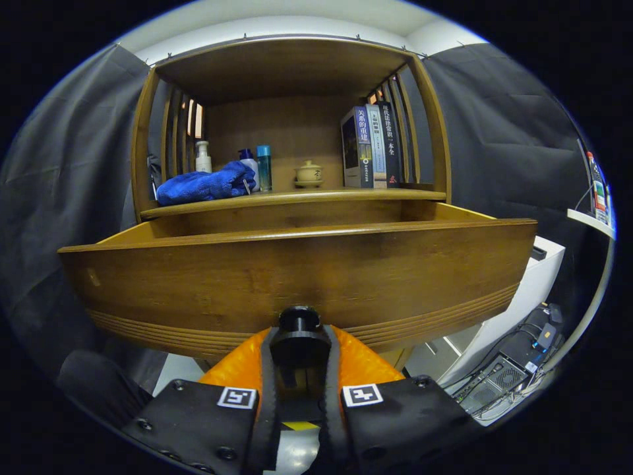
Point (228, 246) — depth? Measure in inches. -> 5.2
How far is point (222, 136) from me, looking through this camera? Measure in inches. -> 23.7
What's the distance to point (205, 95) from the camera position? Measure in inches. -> 18.3
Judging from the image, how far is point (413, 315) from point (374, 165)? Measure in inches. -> 17.3
